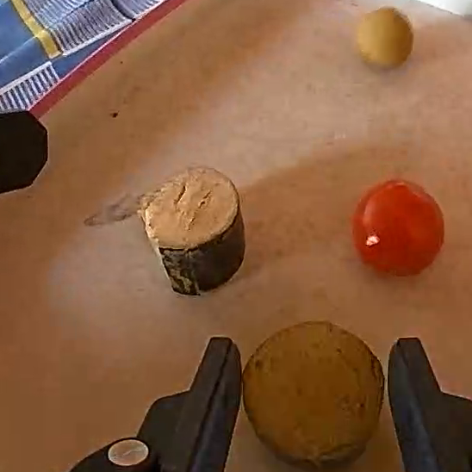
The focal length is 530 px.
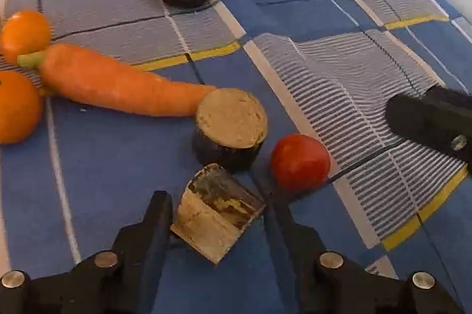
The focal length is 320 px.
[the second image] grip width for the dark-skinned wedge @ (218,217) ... 3 centimetres
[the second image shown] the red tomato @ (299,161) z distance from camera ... 14 centimetres
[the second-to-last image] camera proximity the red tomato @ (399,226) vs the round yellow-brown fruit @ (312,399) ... the round yellow-brown fruit
